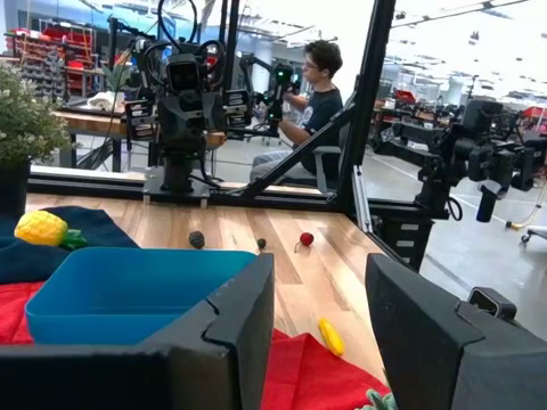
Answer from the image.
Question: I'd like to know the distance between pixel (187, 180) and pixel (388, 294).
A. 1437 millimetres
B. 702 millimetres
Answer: B

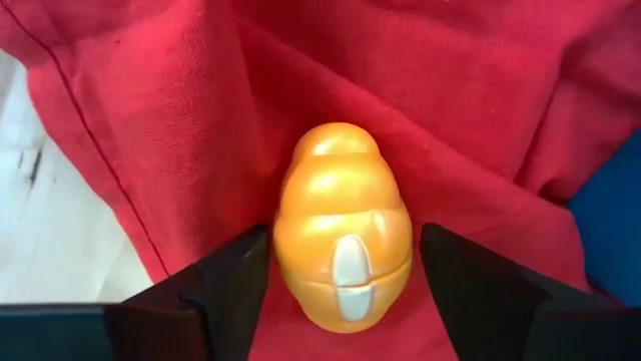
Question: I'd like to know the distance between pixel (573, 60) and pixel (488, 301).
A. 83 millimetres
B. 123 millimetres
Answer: A

